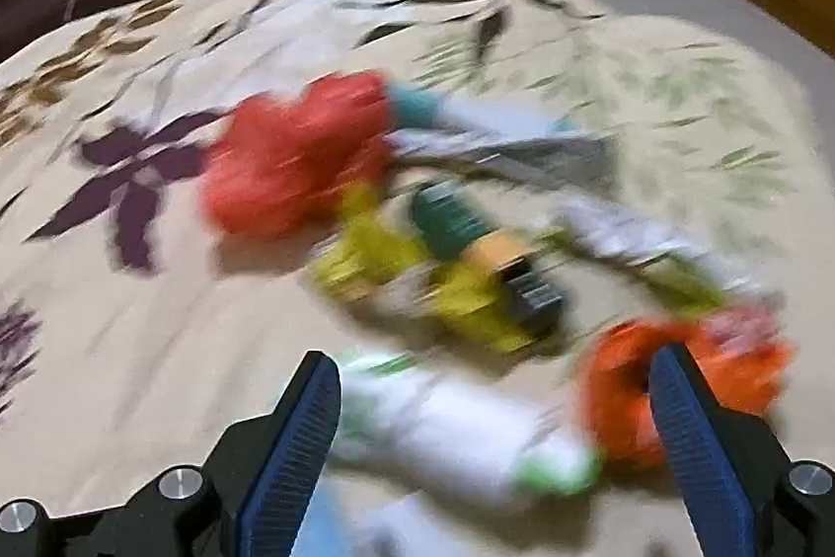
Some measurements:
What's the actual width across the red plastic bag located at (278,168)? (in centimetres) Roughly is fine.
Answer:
My estimate is 5 cm.
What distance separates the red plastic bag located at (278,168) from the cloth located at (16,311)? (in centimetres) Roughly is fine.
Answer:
The distance is about 15 cm.
